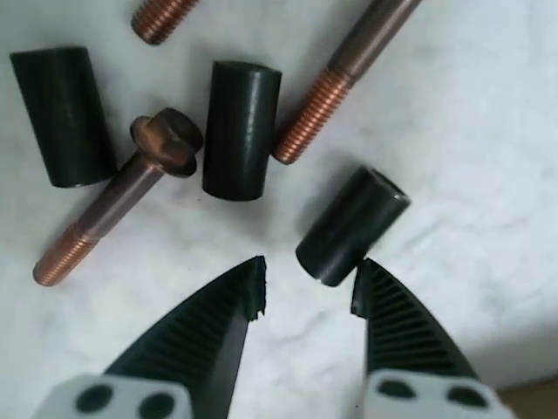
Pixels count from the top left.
Looking through the camera, the bolt at pixel (112,205) is about 11.9 cm away.
Point (128,302) sits deeper in the scene than the sleeve at pixel (354,225), by 2.3 cm.
Checking point (23,403) against the table at pixel (488,200), the one with less depth is the table at pixel (488,200).
Ranking point (449,291) and point (225,33) by depth, the farther comes out as point (449,291).
Point (381,130) has a depth from the camera of 11.8 cm.
The estimated distance from the bolt at pixel (112,205) to point (23,403) is 10.7 cm.
Depth comparison of point (469,219) and point (77,113): the farther is point (469,219).
